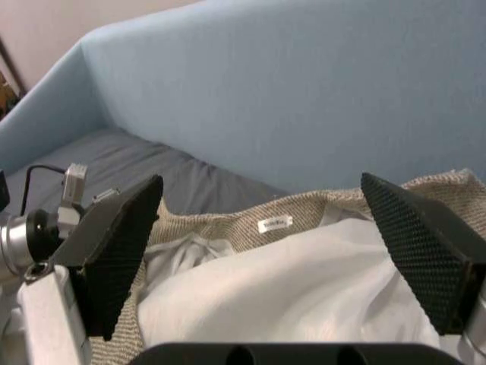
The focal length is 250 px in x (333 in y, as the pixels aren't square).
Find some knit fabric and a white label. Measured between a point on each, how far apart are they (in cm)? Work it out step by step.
Knit fabric: at (459, 190), depth ~ 34.6 cm
White label: at (272, 223), depth ~ 41.3 cm
Gap in the image plane ~ 26.2 cm
Depth gap = 41.3 - 34.6 = 6.7 cm
Straight-line distance = sqrt(gap in the image plane**2 + depth gap**2) = sqrt(26.2**2 + 6.7**2) = 27.0 cm
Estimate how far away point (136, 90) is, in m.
1.035
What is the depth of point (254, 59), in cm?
59.8
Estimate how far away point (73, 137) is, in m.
1.288
